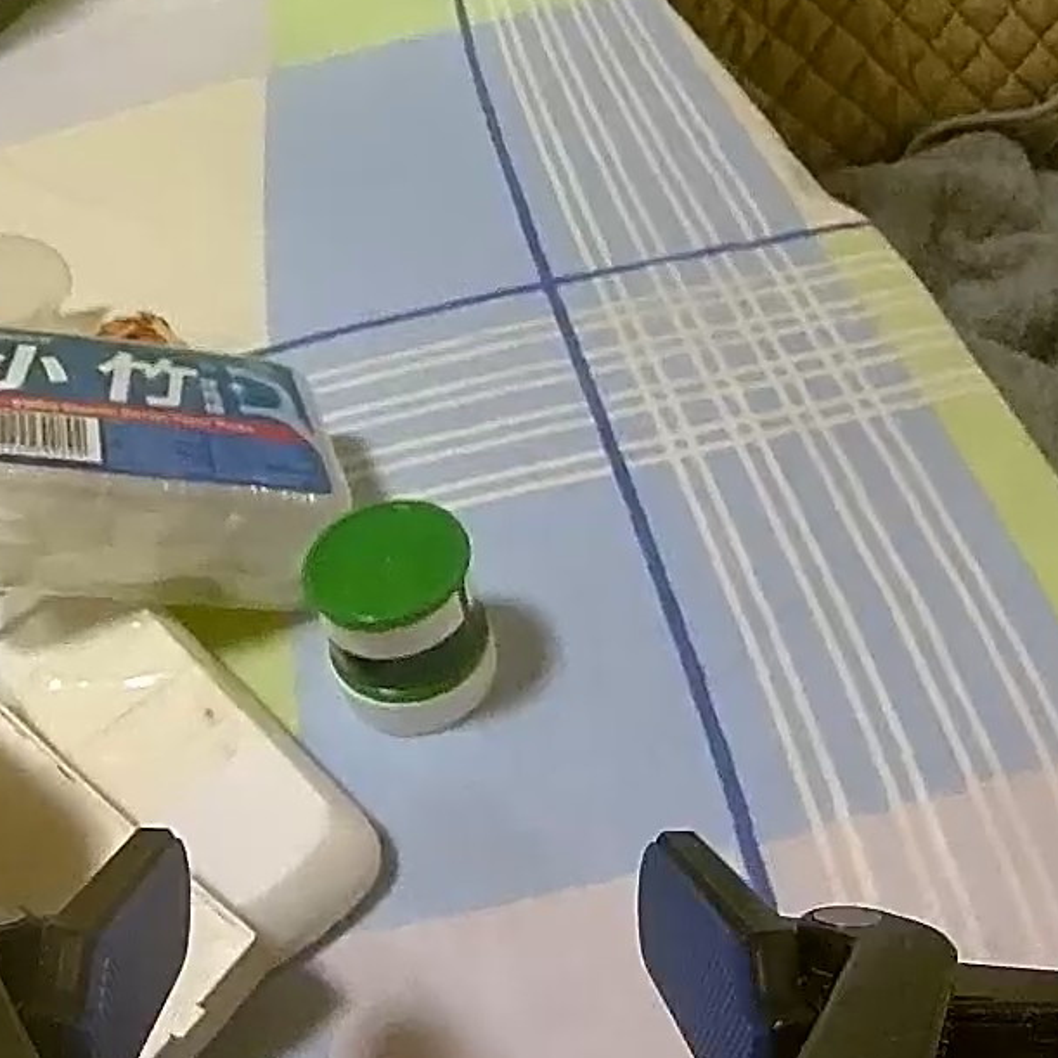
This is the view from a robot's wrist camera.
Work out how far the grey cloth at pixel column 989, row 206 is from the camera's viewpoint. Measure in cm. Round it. about 68cm
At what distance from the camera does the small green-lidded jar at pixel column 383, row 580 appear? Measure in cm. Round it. about 23cm
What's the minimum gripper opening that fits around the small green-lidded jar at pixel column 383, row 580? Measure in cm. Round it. about 3cm
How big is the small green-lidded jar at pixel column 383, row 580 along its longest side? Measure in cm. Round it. about 4cm
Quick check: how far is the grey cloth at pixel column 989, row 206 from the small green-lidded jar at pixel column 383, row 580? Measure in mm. about 600mm
